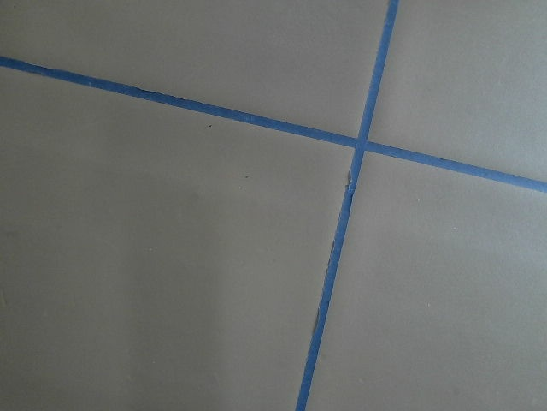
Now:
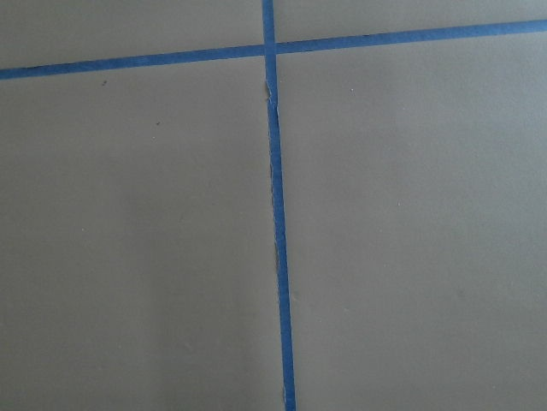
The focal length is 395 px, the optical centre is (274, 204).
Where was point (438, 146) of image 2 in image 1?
[472, 266]
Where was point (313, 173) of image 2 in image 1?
[366, 259]
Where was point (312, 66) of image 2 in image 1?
[392, 170]
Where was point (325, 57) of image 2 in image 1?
[404, 166]
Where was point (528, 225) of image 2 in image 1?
[522, 349]
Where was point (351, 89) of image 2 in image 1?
[418, 199]
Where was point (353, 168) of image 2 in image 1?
[400, 264]
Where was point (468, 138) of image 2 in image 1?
[497, 266]
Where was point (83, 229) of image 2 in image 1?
[150, 250]
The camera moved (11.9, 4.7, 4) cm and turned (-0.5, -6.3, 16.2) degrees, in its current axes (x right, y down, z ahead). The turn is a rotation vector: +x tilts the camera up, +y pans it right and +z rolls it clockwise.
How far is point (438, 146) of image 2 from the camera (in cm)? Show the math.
Match in image 1: (472, 266)
Lens distortion: small
Without the rotation = (472, 266) rotated by (0.5, 6.3, -16.2) degrees = (539, 199)
Shift in x = 539 - 438 = 101 px
Pixels from centre = 539 - 274 = 265 px
Depth = (focal length · move right - pixels from centre · move ahead) / shift = (395 · 11.9 - 265 · 4) / 101 = (4700.5 - 1060) / 101 = 3640.5 / 101 = 36.0 cm
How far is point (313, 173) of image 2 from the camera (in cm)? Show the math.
Match in image 1: (366, 259)
Lens distortion: small
Without the rotation = (366, 259) rotated by (0.5, 6.3, -16.2) degrees = (424, 222)
Shift in x = 424 - 313 = 111 px
Pixels from centre = 424 - 274 = 150 px
Depth = (focal length · move right - pixels from centre · move ahead) / shift = (395 · 11.9 - 150 · 4) / 111 = (4700.5 - 600) / 111 = 4100.5 / 111 = 36.9 cm
